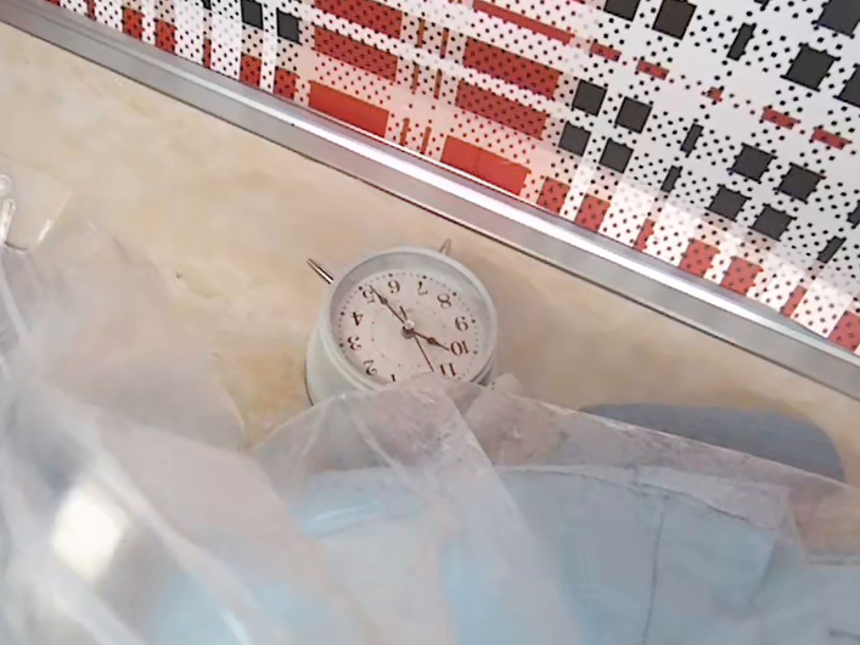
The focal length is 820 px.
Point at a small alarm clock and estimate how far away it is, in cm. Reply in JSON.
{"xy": [406, 334], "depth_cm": 47.5}
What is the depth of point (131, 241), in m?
0.560
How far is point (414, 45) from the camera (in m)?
0.556
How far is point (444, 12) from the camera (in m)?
0.529
